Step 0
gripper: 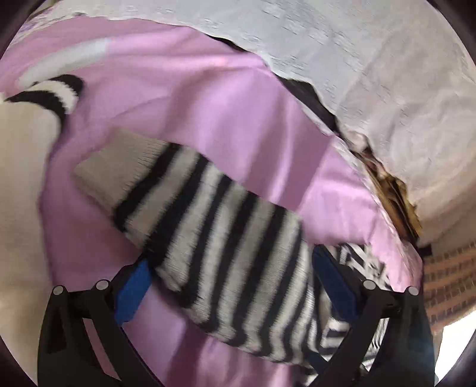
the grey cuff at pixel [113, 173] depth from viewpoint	109 mm
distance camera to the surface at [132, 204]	105 mm
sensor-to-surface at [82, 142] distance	105 mm
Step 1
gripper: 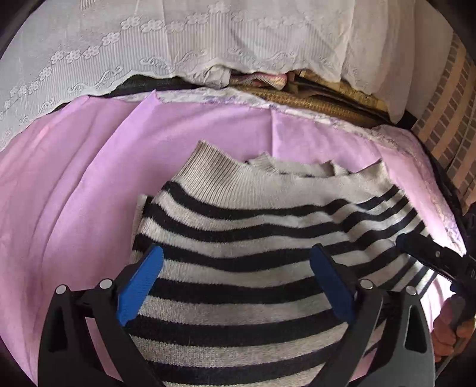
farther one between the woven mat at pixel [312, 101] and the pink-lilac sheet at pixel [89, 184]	The woven mat
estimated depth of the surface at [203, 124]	272 mm
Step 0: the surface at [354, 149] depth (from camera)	461 mm
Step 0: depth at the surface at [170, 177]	127 mm
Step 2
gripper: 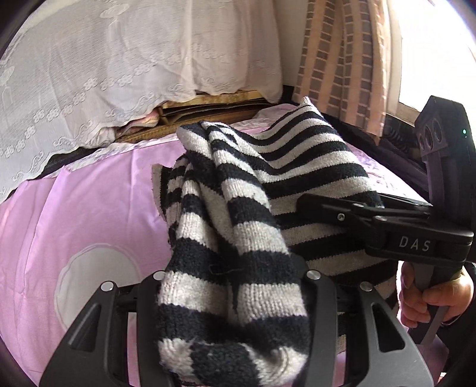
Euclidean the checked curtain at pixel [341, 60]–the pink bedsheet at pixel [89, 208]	860 mm
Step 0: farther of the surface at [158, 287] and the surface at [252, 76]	The surface at [252, 76]
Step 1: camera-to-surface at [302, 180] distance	227 mm
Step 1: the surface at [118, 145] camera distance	210 mm
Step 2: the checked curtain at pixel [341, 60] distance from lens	441 mm
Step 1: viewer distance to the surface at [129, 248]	142 mm
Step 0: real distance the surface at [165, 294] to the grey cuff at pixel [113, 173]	91 mm
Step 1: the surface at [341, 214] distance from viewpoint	175 mm
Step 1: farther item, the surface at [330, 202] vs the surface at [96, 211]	The surface at [330, 202]
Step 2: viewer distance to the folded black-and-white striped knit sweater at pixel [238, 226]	75 mm
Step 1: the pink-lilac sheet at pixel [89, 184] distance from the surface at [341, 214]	288 mm
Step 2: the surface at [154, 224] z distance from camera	257 mm
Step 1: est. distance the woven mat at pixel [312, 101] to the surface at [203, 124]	364 mm
